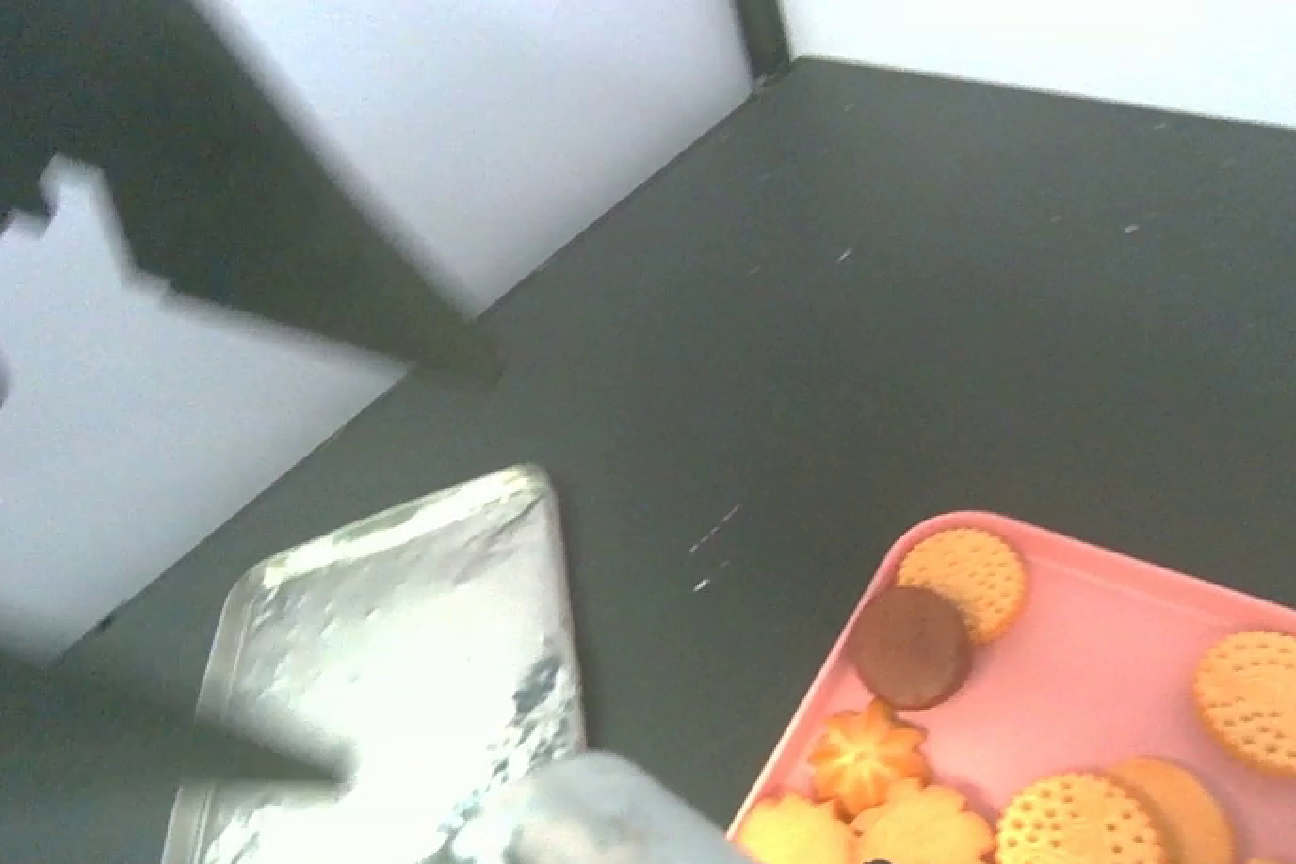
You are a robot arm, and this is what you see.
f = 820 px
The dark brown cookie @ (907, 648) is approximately four centimetres in width.
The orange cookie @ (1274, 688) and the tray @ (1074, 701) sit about six centimetres from each other.
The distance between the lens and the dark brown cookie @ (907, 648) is twenty-nine centimetres.
